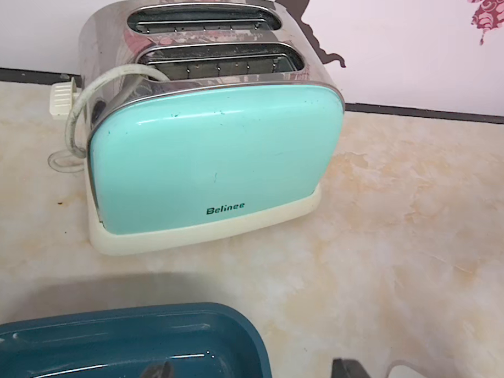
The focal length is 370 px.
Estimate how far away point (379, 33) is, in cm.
58.3
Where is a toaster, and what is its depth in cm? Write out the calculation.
Position in the image: (209, 146)
Opposite edges: (84, 130), (343, 109)
Apparent span = sqrt((343 - 84)^2 + (130 - 109)^2) = 260 px
Physical span: about 23.0 cm
Distance from the camera = focal length * physical span / apparent span = 370 * 23.0 / 260 = 32.7 cm
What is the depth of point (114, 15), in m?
0.339
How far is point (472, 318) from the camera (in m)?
0.442
